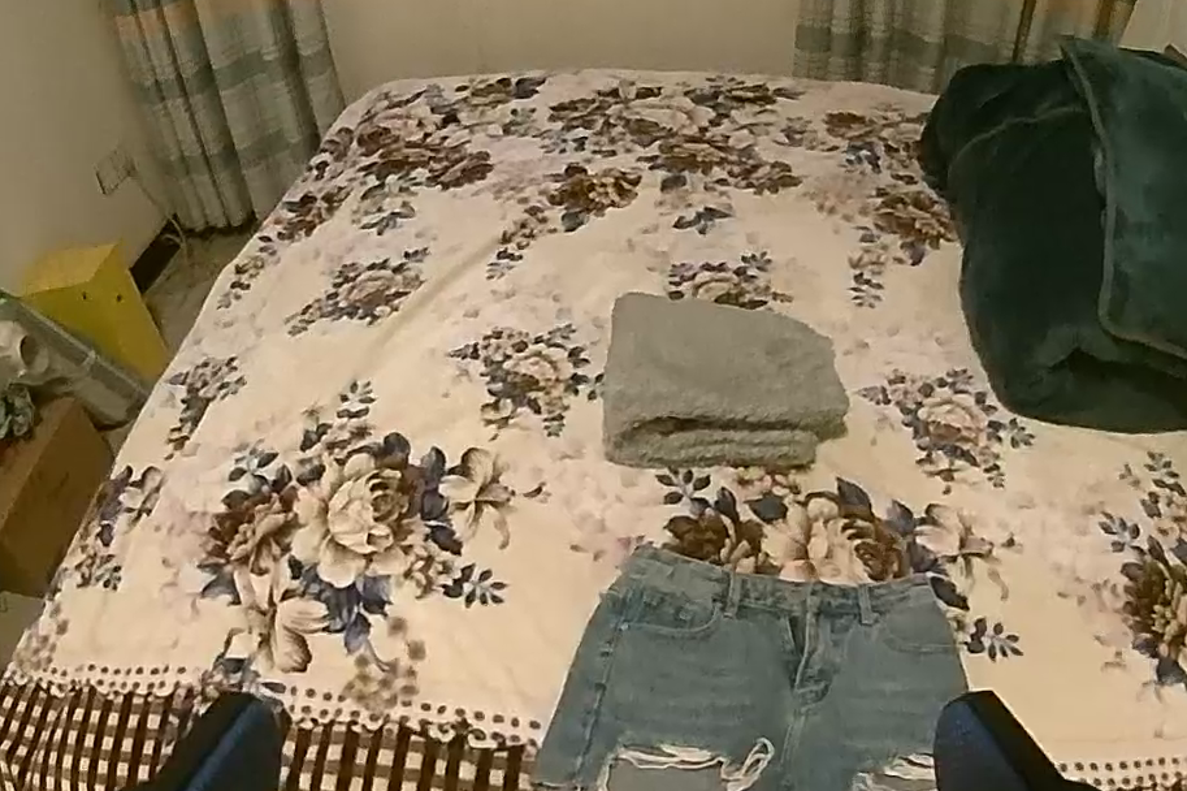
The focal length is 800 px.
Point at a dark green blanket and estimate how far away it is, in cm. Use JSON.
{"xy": [1149, 275], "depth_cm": 90.4}
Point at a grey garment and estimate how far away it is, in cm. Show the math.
Location: (701, 381)
Edges: (603, 379), (839, 381)
Size in the image = √((839 - 603)² + (381 - 379)²) = 236 px
Physical size ≈ 32.2 cm
Depth = focal length × physical size / size in the image = 800 × 32.2 / 236 = 109.2 cm
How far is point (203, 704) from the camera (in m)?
0.84
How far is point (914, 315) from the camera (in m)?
1.25
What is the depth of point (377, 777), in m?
0.78
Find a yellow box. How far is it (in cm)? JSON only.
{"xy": [87, 293], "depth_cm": 169.7}
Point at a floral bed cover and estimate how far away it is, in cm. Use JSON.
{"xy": [362, 510], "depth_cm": 103.2}
